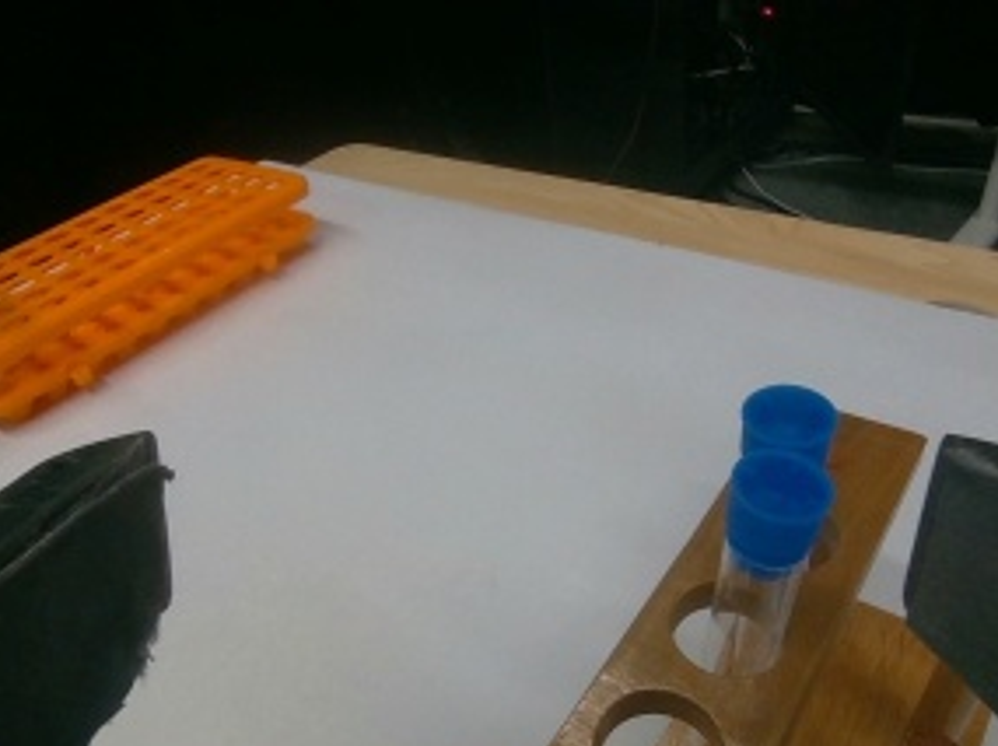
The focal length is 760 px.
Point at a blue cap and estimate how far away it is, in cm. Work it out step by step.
Pixel: (782, 499)
Opposite edges: (780, 453), (780, 572)
Size in pixels = 572 - 453 = 119 px
True size: about 2.0 cm
Depth = focal length * true size / size in pixels = 760 * 2.0 / 119 = 12.8 cm
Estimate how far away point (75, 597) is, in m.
0.067
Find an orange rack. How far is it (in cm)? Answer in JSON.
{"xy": [106, 281], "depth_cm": 42.4}
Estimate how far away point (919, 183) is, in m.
1.682
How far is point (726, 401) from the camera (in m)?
0.330
